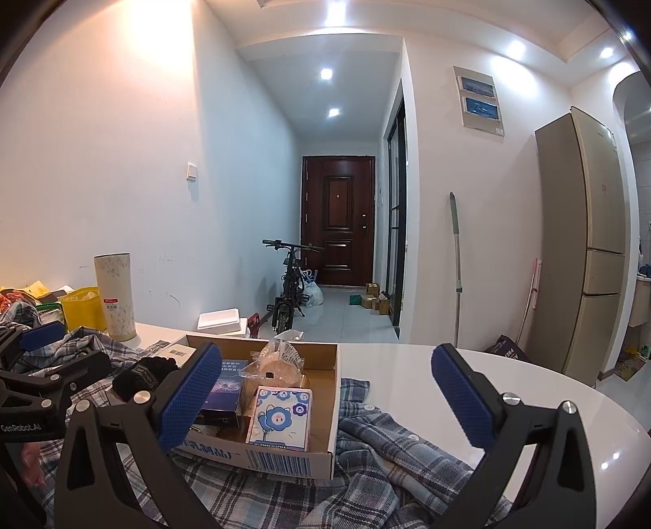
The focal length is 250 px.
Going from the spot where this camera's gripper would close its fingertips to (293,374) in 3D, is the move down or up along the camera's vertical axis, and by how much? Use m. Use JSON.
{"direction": "down", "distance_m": 0.065}

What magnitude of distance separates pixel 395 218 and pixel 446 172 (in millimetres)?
1390

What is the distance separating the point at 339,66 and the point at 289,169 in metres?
1.73

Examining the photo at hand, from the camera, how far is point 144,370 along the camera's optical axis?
19.5 cm

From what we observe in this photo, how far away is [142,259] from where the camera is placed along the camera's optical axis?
89.8cm

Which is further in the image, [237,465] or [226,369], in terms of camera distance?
[226,369]

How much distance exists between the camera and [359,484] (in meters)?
0.14

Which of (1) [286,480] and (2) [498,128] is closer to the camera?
(1) [286,480]

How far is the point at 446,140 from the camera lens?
1.22m

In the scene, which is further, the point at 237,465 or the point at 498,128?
the point at 498,128

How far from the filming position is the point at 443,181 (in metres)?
1.26

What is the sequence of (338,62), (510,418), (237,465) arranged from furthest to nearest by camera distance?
(338,62)
(237,465)
(510,418)

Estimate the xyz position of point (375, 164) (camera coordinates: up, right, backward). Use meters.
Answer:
(1.749, 0.836, -3.753)

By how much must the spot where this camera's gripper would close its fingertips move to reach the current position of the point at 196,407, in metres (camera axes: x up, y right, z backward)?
(-0.015, -0.050, 0.053)

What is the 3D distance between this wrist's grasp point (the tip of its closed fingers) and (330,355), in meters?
0.21

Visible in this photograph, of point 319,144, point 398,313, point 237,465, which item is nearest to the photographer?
point 237,465

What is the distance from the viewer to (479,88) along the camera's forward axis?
43.01 inches

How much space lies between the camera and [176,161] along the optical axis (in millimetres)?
1042

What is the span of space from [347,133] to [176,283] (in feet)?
10.97

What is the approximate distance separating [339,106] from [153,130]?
2392mm

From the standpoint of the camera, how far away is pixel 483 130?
116.1 cm

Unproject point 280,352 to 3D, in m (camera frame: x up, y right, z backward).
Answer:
(-0.083, -0.046, -0.249)

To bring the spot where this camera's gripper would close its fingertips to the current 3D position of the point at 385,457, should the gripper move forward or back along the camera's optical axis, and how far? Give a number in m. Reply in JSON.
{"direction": "forward", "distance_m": 0.030}

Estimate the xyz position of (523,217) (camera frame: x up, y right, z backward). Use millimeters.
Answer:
(355, 1282, -1208)

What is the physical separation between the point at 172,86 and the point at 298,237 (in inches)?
128.28

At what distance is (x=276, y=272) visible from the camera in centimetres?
295.4

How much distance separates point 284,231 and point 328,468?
3212mm
